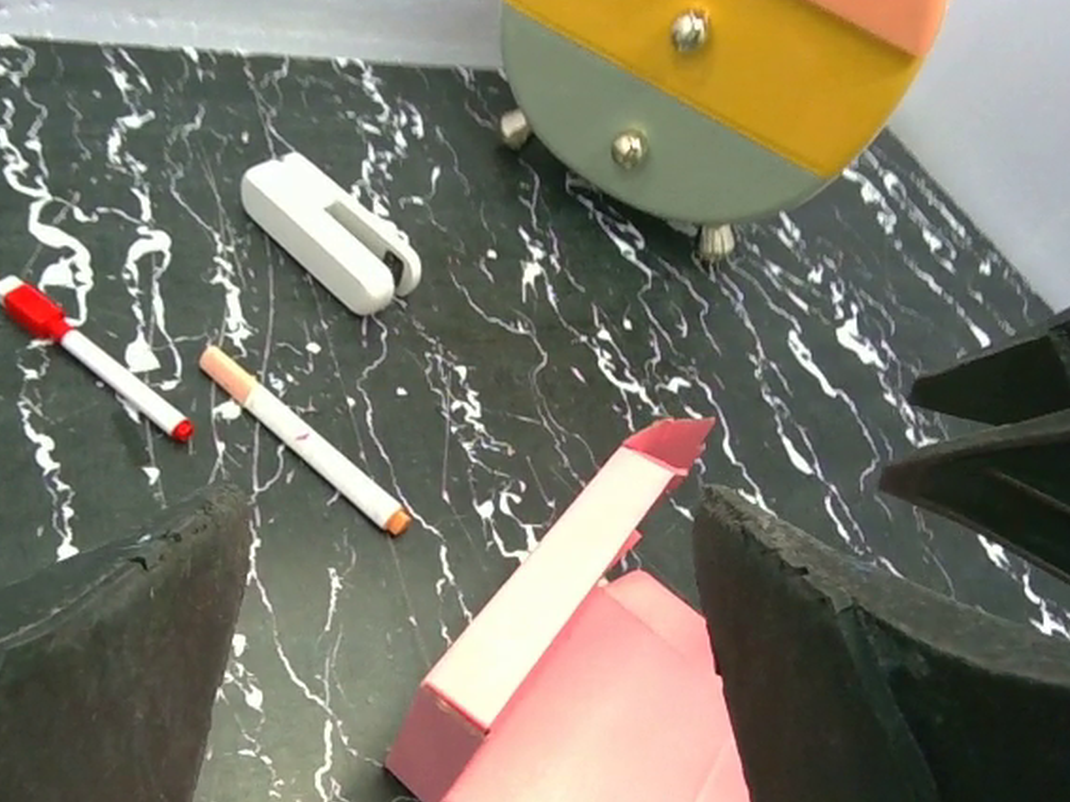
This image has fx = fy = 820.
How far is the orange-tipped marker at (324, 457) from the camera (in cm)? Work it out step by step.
Real size ≈ 12.3 cm
Edges: (205, 351), (405, 529)
Apparent size = √((405 − 205)² + (529 − 351)²) = 268 px
Distance from the camera = focal length × real size / apparent size = 820 × 12.3 / 268 = 37.6 cm
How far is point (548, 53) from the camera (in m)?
0.486
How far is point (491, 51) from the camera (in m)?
0.621
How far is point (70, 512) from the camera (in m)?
0.319
